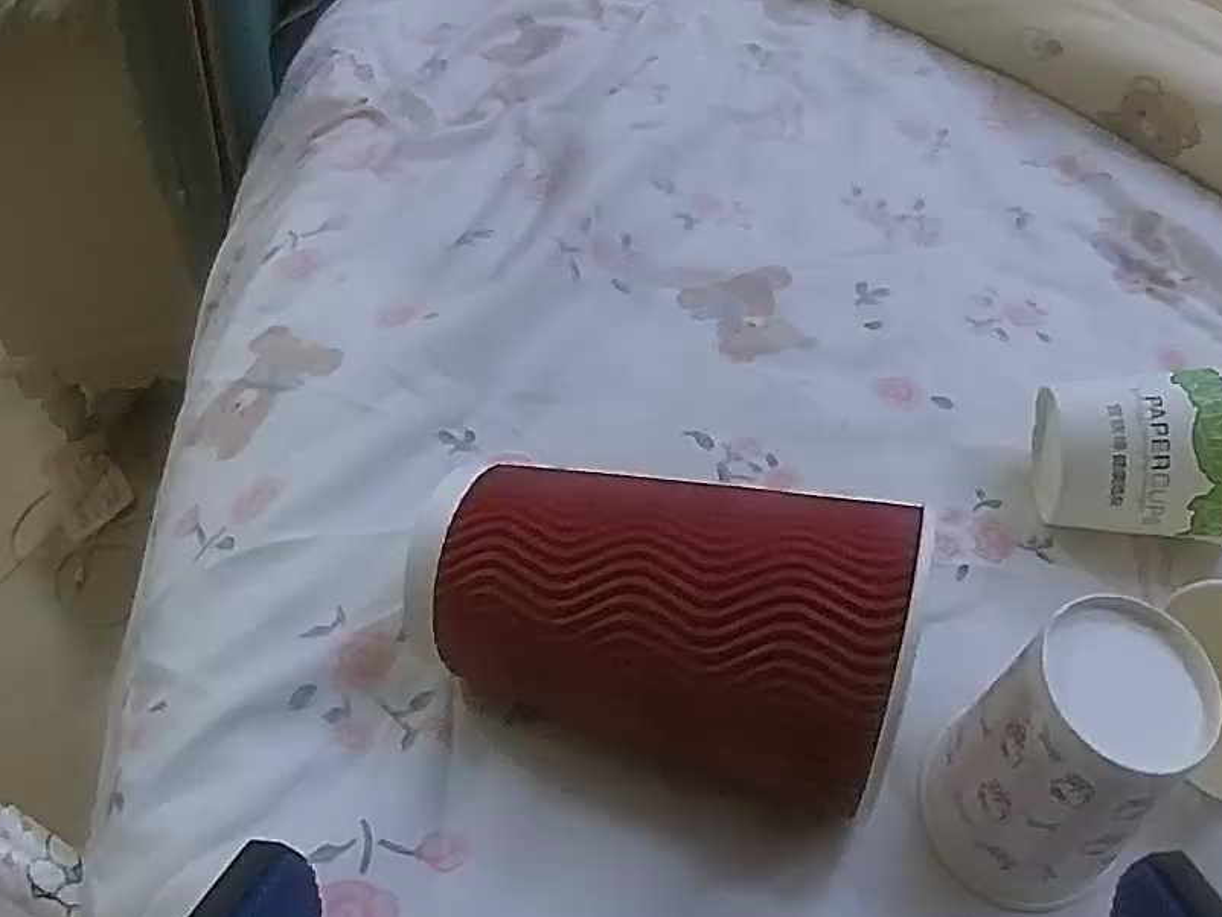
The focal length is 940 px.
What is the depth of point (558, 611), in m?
0.23
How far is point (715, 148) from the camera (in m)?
0.46
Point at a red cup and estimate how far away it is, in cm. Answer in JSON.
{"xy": [671, 661], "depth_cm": 22.0}
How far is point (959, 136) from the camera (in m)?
0.51
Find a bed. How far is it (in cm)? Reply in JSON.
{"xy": [709, 250], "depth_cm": 41.1}
